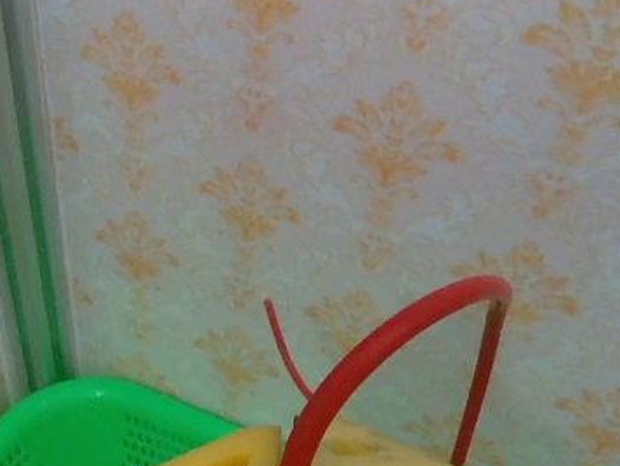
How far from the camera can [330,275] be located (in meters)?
0.38

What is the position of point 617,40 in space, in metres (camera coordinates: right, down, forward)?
(0.117, -0.073, 0.258)

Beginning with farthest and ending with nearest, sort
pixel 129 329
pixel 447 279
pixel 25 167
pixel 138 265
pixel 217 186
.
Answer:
1. pixel 129 329
2. pixel 138 265
3. pixel 25 167
4. pixel 217 186
5. pixel 447 279

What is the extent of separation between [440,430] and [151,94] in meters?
0.25

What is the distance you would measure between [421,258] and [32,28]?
237mm

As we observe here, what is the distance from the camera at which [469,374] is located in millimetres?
377

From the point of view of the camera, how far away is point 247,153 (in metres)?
0.35

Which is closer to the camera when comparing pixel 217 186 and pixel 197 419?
pixel 217 186

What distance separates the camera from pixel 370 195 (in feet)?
1.11

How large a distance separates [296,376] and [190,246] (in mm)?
104

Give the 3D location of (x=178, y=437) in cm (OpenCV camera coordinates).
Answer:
(-9.2, 14.2, 47.9)

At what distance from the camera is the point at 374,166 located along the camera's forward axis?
0.33 m

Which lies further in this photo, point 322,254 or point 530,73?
point 322,254

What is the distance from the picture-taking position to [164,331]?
0.46m

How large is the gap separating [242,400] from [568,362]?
21.6 centimetres

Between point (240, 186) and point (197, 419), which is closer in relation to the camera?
point (240, 186)

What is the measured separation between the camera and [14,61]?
0.36 m

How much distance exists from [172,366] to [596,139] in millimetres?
314

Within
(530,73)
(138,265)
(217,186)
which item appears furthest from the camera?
(138,265)

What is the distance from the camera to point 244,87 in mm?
331

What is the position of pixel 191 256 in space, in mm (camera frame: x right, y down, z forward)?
(-71, 14, 409)

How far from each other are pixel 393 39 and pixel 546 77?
65 millimetres

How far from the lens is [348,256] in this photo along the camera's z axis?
0.36 m
